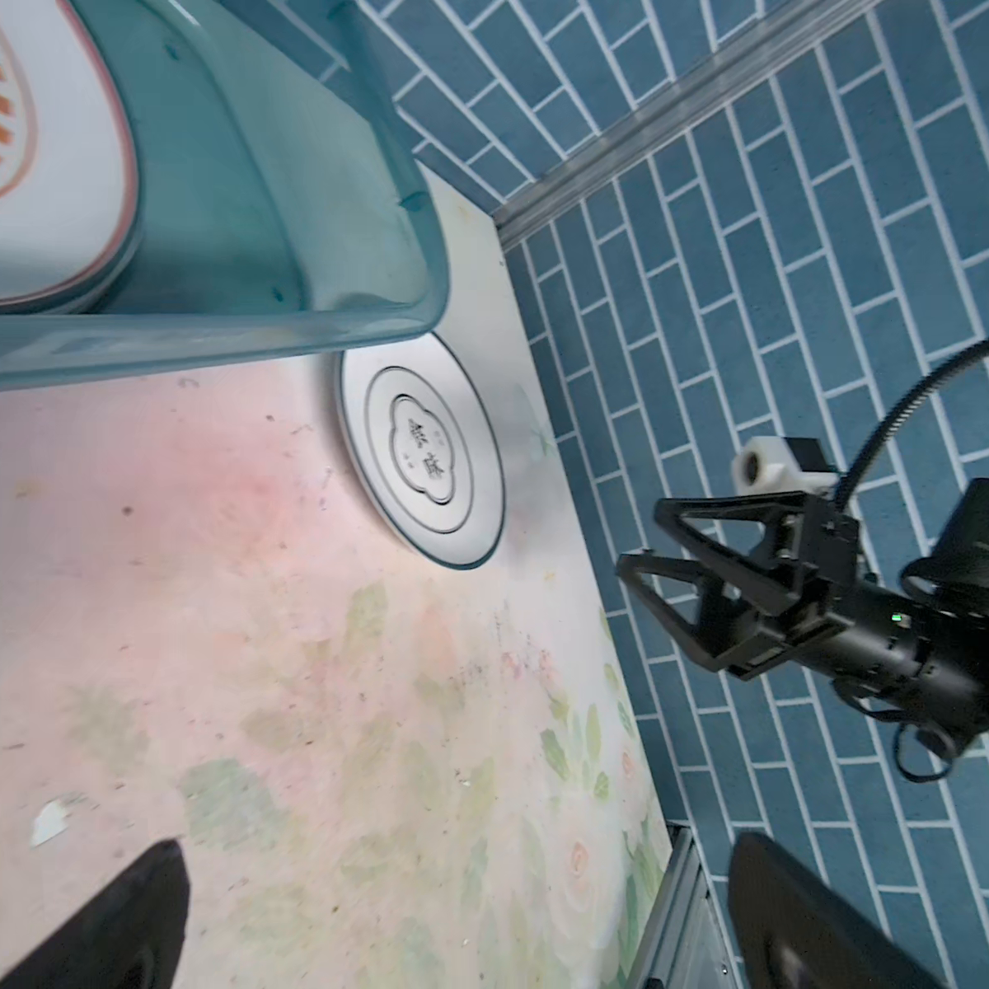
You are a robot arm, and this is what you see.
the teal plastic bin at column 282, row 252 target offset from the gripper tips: left by 10.7 cm, then up by 7.7 cm, then forward by 30.5 cm
